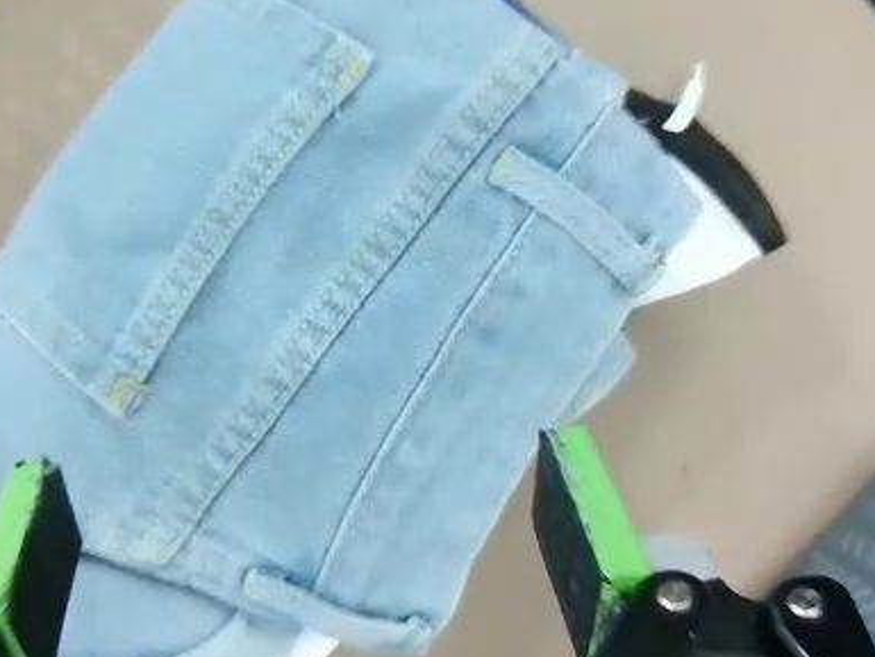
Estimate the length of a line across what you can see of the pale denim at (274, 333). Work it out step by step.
True span ≈ 17.6 cm
Endpoints: (63, 150), (493, 524)
Span in the image = √((493 − 63)² + (524 − 150)²) = 570 px
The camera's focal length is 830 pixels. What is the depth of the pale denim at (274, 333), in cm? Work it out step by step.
Distance = focal length × true span ÷ span in the image = 830 × 17.6 ÷ 570 = 25.6 cm
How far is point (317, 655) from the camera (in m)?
0.26
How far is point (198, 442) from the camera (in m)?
0.24
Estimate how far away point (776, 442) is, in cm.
30.2
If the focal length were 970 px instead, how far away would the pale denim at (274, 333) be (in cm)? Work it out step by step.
Distance = focal length × true span ÷ span in the image = 970 × 17.6 ÷ 570 = 30.0 cm
